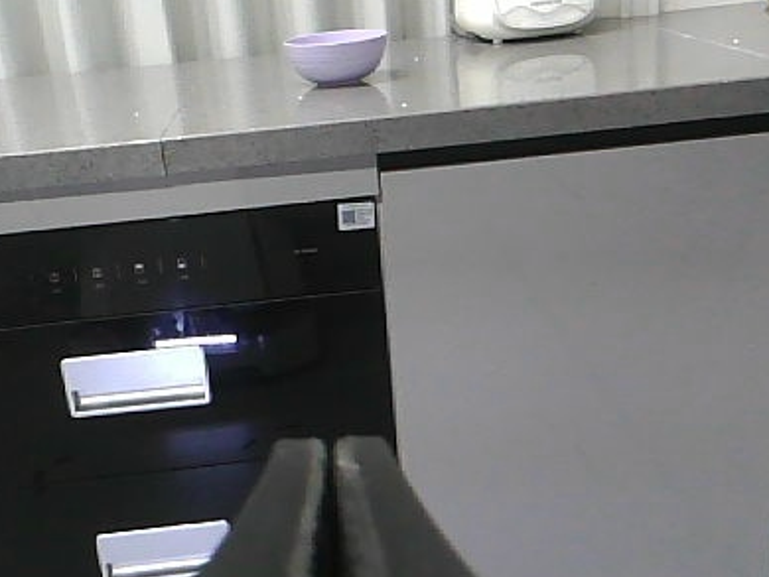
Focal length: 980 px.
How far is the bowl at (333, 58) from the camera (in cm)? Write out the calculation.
Actual size ≈ 11.7 cm
Endpoints: (288, 58), (381, 58)
Size in the image = 381 − 288 = 93 px
Distance = focal length × actual size / size in the image = 980 × 11.7 / 93 = 123.3 cm
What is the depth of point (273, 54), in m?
1.608
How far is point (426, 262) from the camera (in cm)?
111.4
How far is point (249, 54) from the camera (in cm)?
165.9
